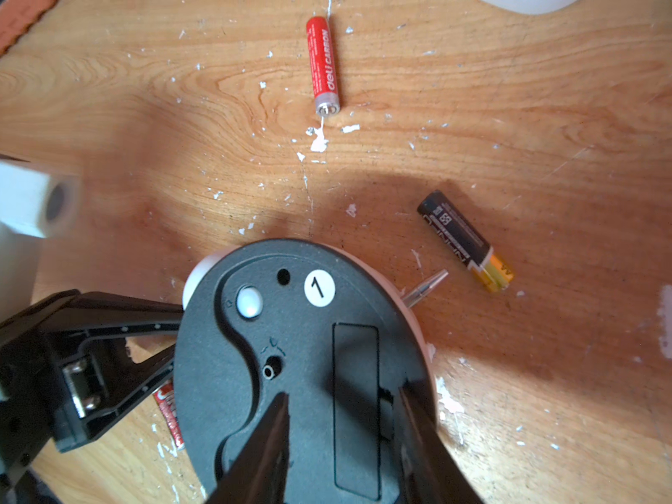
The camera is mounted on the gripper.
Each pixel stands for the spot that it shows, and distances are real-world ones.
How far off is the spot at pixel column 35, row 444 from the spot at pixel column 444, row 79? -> 10.1 inches.
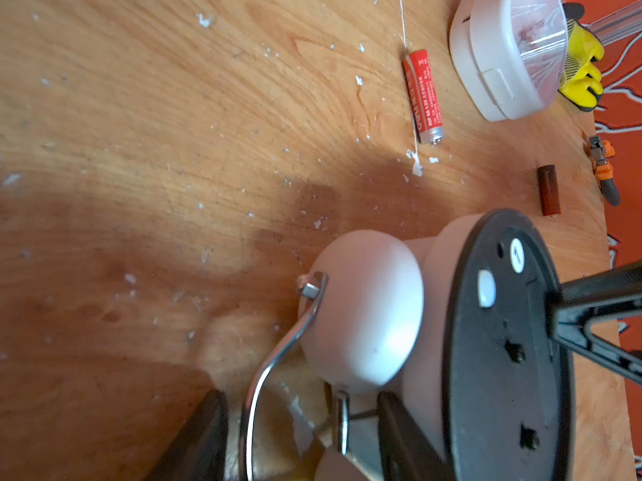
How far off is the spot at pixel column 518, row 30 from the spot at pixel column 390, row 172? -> 6.4 inches.
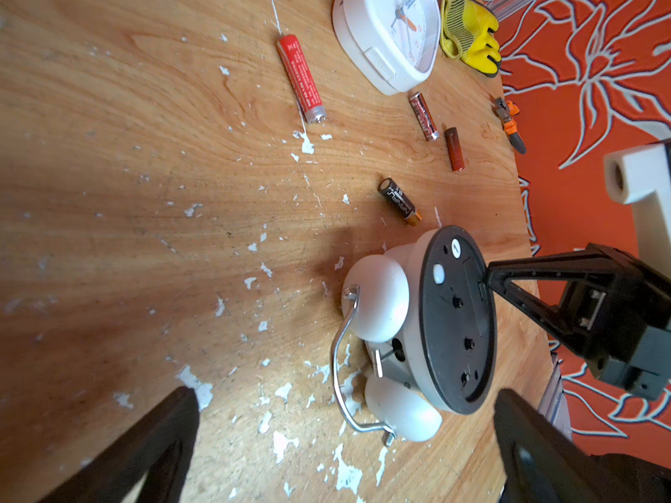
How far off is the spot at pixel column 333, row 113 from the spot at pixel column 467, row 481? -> 13.1 inches.
